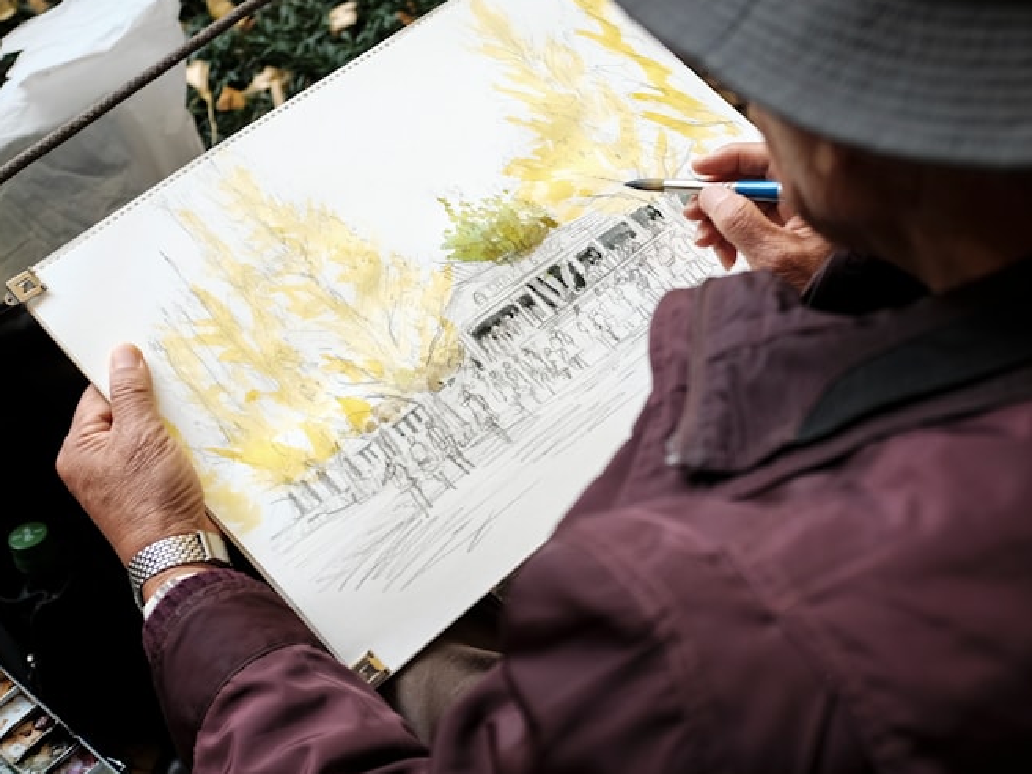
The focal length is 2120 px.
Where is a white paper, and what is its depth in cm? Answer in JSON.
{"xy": [383, 307], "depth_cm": 121.0}
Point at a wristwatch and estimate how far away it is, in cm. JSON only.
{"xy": [175, 557], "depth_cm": 115.0}
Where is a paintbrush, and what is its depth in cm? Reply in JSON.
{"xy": [697, 184], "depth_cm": 122.7}
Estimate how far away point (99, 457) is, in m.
1.161
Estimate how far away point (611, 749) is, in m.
0.851
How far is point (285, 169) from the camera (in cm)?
125.2
